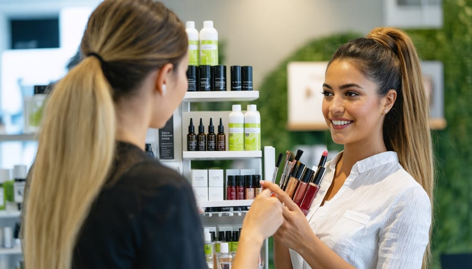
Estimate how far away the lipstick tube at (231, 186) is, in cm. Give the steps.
Endpoints: (231, 175), (231, 200)
Physical size ≈ 9.3 cm
Size in the image = 200 - 175 = 25 px
Focal length ≈ 500 px
Distance from the camera = focal length · physical size / size in the image = 500 · 9.3 / 25 = 186.0 cm
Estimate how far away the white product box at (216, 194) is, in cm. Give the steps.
Endpoints: (208, 193), (223, 193)
Physical size ≈ 5.8 cm
Size in the image = 223 - 208 = 15 px
Distance from the camera = focal length · physical size / size in the image = 500 · 5.8 / 15 = 193.3 cm
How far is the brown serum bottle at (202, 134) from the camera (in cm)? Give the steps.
Endpoints: (201, 118), (201, 150)
Physical size ≈ 12.1 cm
Size in the image = 150 - 118 = 32 px
Distance from the camera = focal length · physical size / size in the image = 500 · 12.1 / 32 = 189.1 cm
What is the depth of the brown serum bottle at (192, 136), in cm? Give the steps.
Endpoints: (191, 118), (191, 151)
Physical size ≈ 12.2 cm
Size in the image = 151 - 118 = 33 px
Distance from the camera = focal length · physical size / size in the image = 500 · 12.2 / 33 = 184.8 cm
